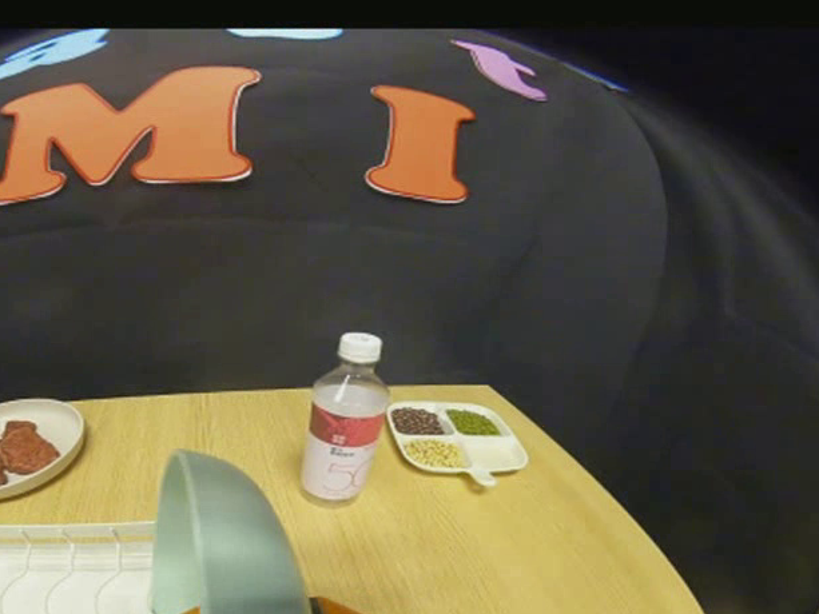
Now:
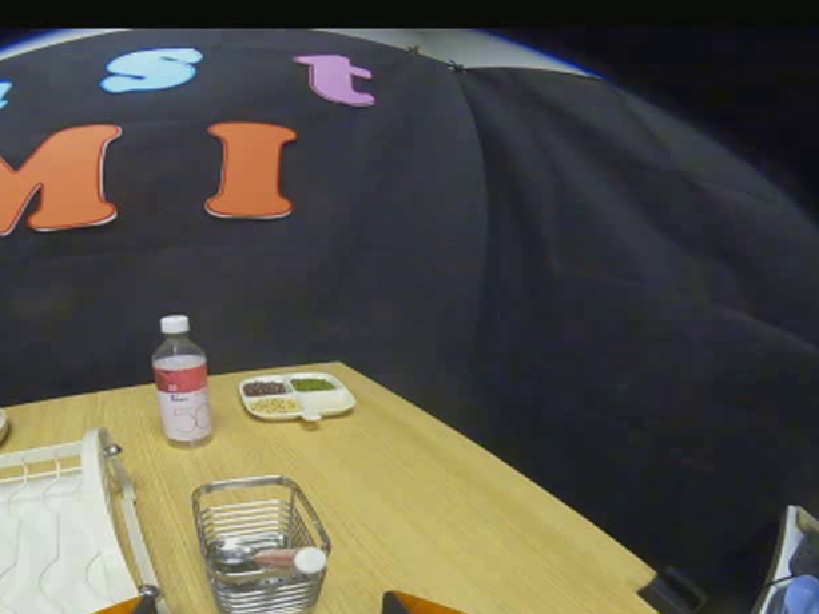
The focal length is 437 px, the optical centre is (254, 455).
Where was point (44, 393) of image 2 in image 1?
[134, 387]
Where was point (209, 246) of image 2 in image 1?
[363, 226]
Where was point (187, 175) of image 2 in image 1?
[343, 138]
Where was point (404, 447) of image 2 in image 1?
[576, 531]
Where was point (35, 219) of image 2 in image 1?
[141, 168]
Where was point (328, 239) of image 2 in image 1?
[499, 241]
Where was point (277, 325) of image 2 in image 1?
[427, 333]
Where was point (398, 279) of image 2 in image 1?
[564, 300]
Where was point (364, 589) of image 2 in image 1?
out of view
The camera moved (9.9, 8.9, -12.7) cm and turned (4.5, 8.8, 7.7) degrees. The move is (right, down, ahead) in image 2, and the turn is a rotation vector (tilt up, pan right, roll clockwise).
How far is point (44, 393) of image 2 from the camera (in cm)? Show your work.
In image 1: (134, 387)
Lens distortion: too large to triangulate
Depth by eye ≈ 73.7 cm
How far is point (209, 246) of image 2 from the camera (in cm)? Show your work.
In image 1: (363, 226)
Lens distortion: too large to triangulate
Depth by eye ≈ 66.8 cm
